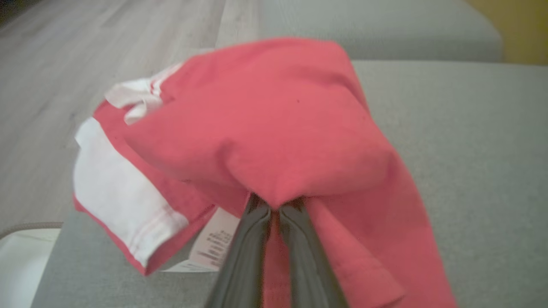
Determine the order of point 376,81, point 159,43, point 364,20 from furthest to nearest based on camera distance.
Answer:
point 159,43 → point 364,20 → point 376,81

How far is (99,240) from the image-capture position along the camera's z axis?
0.165 metres

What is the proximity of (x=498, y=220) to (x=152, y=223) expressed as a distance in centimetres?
25.6

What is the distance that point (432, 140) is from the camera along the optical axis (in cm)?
19.6

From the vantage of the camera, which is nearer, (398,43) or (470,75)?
(470,75)

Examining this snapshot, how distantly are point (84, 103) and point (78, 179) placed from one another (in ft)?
3.009

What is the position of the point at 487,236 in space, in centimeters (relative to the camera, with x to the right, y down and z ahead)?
(16.1, 5.5, 14.9)

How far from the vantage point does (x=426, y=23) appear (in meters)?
0.417

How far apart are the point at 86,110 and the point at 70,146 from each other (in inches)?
6.71

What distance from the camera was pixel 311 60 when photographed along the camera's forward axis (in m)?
0.130

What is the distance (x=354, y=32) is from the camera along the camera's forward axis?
415mm

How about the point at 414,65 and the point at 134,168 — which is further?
the point at 414,65

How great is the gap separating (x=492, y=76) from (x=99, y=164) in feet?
1.447

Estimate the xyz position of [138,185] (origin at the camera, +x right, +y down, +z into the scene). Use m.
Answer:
(-0.092, 0.015, 0.140)

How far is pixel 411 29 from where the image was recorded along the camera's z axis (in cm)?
41.7

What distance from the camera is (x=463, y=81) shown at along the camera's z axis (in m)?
0.249

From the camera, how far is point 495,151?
0.188m

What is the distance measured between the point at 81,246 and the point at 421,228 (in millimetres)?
264

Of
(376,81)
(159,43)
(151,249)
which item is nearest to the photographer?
(151,249)

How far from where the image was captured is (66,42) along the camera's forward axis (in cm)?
103.7

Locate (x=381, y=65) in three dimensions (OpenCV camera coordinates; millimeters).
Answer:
(143, -130, 273)

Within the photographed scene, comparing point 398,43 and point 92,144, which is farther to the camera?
point 398,43

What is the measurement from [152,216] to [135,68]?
103.5 centimetres
